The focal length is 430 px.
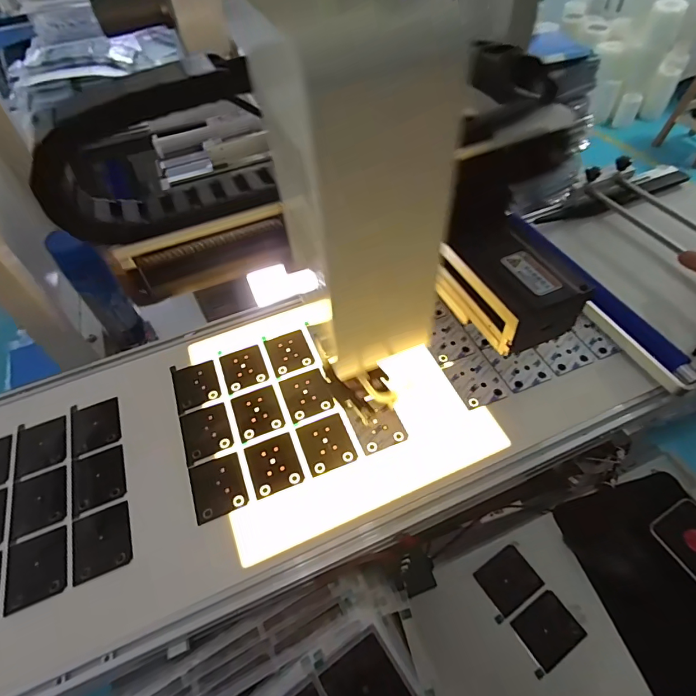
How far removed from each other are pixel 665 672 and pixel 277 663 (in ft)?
1.356

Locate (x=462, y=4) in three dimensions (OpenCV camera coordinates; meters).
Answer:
(0.198, -0.591, 0.746)

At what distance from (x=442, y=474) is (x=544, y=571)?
0.211 m

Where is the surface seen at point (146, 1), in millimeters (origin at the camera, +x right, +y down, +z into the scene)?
(-380, -652, 815)

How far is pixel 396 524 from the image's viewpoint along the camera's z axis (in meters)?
0.435

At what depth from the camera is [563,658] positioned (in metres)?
0.473

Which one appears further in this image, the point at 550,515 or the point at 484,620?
the point at 550,515

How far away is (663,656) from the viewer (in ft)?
1.531

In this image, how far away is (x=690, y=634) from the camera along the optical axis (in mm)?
476

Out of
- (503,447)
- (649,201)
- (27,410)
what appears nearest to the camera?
(503,447)

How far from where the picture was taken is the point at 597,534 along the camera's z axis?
54.3cm

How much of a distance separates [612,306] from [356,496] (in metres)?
0.397

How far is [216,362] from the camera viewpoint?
1.834ft

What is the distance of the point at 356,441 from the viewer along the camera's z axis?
47.7 cm

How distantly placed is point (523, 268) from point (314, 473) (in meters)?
0.299

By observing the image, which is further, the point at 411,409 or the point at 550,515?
the point at 550,515

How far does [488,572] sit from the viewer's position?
527 millimetres

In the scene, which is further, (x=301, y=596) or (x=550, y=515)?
(x=550, y=515)

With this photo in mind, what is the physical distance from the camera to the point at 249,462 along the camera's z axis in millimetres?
470

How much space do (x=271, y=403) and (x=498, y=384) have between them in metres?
0.271

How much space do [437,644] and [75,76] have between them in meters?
1.457

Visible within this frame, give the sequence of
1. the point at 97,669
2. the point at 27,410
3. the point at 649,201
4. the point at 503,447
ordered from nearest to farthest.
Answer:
1. the point at 97,669
2. the point at 503,447
3. the point at 27,410
4. the point at 649,201

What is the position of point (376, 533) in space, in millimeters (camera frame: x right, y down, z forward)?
(29, 185, 433)
